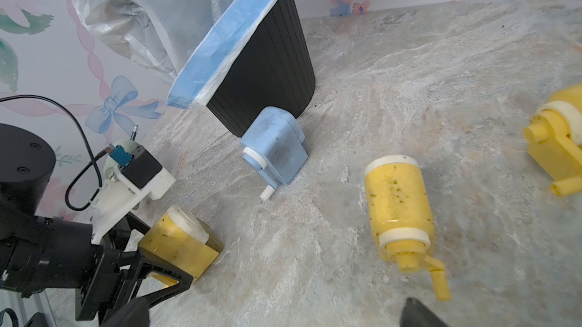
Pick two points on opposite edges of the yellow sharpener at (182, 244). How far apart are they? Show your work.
True span ≈ 8.4 cm
Opposite edges: (154, 223), (210, 264)
Apparent span = √((210 - 154)² + (264 - 223)²) = 69 px
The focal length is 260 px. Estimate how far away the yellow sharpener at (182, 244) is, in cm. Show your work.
Depth = focal length × true span / apparent span = 260 × 8.4 / 69 = 31.7 cm
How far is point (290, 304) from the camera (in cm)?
27.4
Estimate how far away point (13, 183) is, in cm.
17.1
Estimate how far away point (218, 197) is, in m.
0.405
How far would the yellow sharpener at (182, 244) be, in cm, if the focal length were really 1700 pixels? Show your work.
Depth = focal length × true span / apparent span = 1700 × 8.4 / 69 = 207.0 cm
